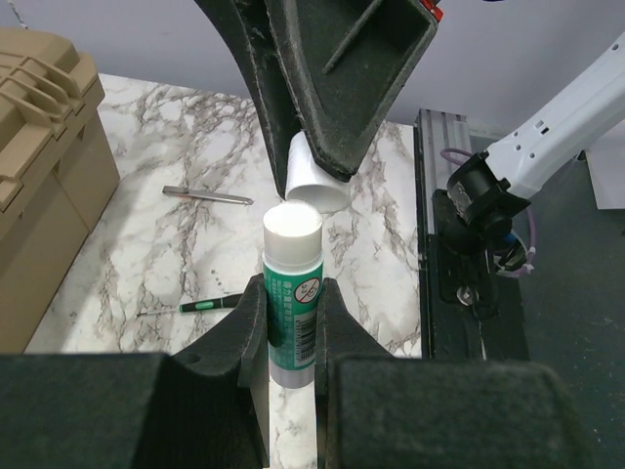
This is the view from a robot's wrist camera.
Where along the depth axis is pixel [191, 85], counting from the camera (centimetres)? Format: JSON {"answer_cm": 73.7}
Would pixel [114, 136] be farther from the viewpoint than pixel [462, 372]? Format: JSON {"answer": true}
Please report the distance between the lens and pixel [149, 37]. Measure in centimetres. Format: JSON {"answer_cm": 67.5}
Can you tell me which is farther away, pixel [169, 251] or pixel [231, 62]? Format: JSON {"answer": "pixel [231, 62]"}
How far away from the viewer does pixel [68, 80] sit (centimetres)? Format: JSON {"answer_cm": 37.3}
